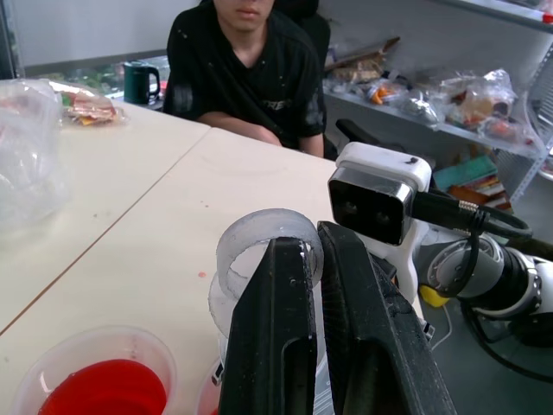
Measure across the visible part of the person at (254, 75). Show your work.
Real span ≈ 40.5 cm
Edge pixels: (170, 70), (321, 80)
Apparent span = √((321 - 170)² + (80 - 70)²) = 151 px
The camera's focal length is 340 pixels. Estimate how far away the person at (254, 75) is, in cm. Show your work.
Distance from the camera = focal length · real span / apparent span = 340 · 40.5 / 151 = 91.2 cm
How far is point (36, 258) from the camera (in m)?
0.335
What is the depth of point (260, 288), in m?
0.070
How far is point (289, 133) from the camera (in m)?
0.988
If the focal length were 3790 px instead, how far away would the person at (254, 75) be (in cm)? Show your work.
Distance from the camera = focal length · real span / apparent span = 3790 · 40.5 / 151 = 1016.5 cm
